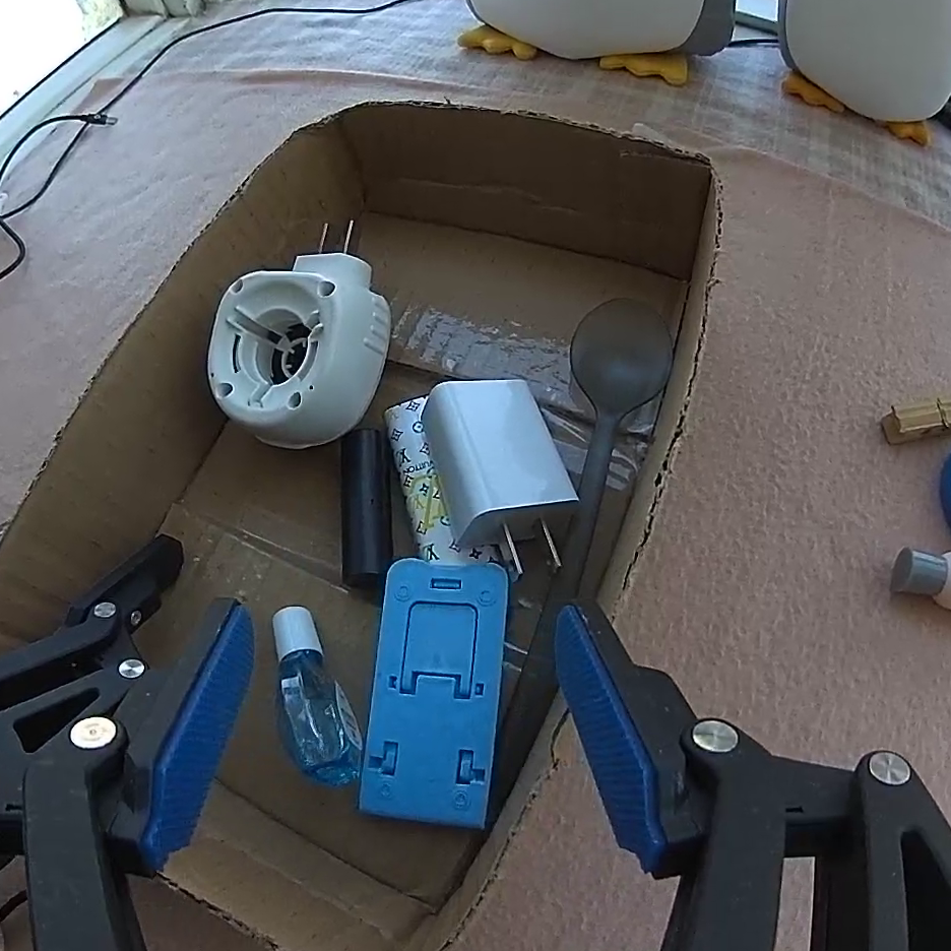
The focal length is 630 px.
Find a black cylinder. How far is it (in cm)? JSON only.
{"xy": [365, 506], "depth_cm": 19.8}
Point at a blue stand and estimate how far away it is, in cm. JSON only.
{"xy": [436, 699], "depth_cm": 16.5}
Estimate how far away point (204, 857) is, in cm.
13.1
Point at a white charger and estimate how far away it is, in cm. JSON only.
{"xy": [502, 465], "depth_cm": 17.7}
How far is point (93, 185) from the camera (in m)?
0.371
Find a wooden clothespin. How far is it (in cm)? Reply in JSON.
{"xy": [939, 417], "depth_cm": 17.3}
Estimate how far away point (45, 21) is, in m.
0.428
